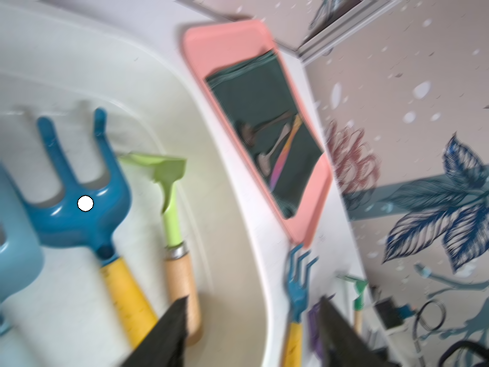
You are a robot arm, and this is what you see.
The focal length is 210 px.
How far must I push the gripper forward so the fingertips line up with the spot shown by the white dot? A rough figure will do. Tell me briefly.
That'd be 8 centimeters.
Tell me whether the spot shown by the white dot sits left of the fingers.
yes
